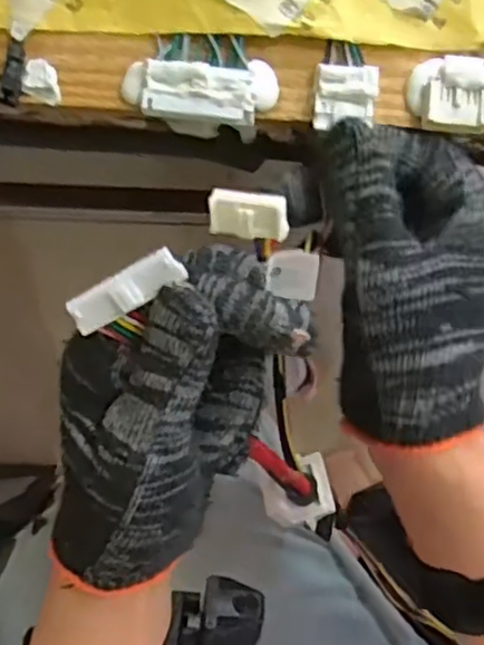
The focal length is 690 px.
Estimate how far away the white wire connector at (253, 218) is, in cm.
20.2
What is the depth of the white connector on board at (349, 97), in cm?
24.3
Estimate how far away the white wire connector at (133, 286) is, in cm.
21.7
